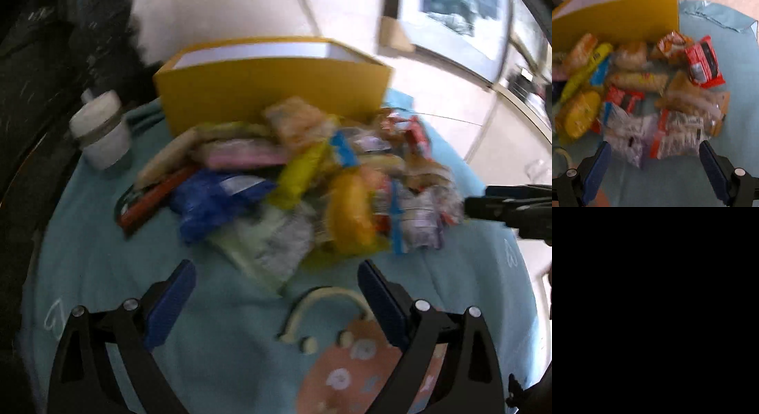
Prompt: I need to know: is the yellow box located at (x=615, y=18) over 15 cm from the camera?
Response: yes

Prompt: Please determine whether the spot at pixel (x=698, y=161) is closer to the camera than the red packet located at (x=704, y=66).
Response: yes

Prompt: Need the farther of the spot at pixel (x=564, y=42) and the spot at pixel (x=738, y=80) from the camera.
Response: the spot at pixel (x=564, y=42)

